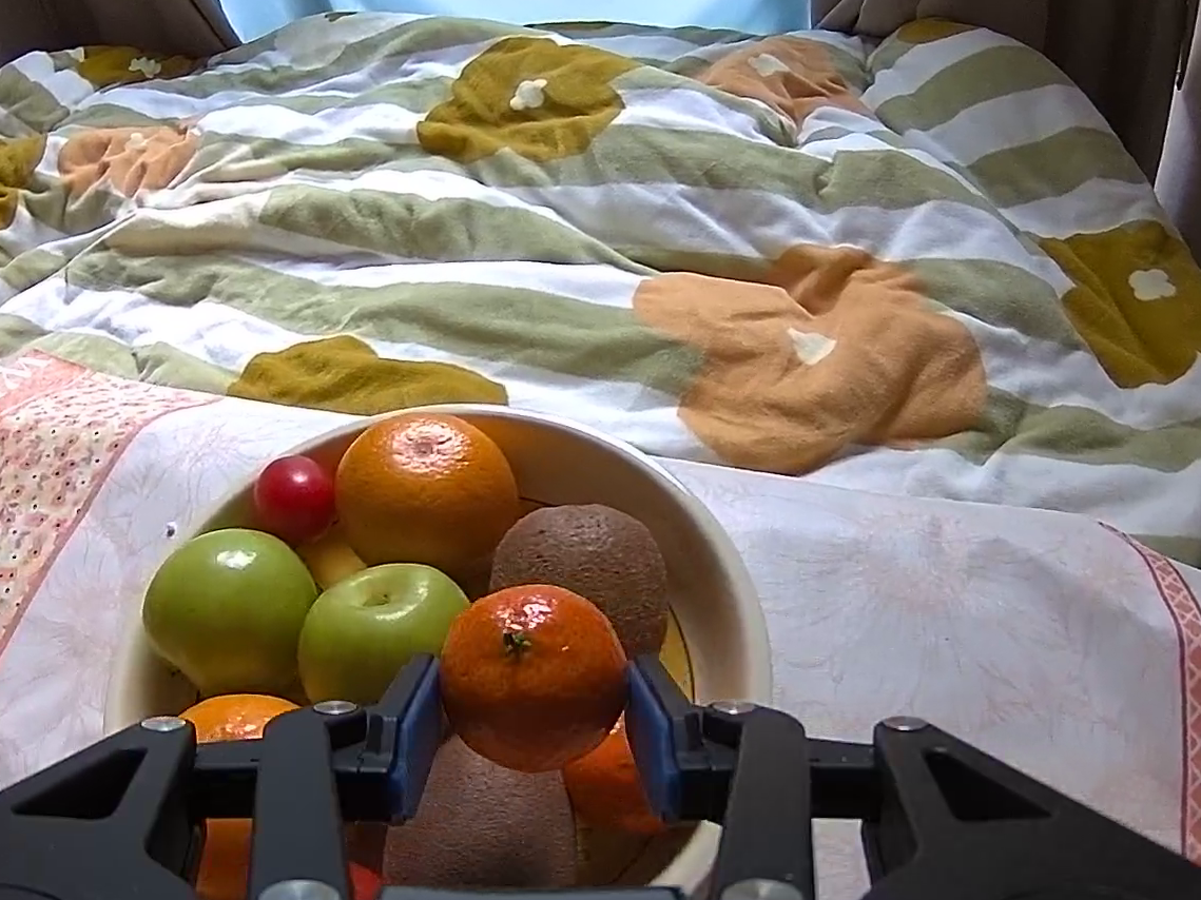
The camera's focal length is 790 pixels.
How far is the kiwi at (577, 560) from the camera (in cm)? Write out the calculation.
Actual size: about 5.1 cm
Edge pixels: (511, 528), (667, 604)
Apparent size = sqrt((667 - 511)^2 + (604 - 528)^2) = 174 px
Distance = focal length * actual size / apparent size = 790 * 5.1 / 174 = 23.2 cm
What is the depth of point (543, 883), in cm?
17.1
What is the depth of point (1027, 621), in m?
0.232
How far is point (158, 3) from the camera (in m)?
1.222
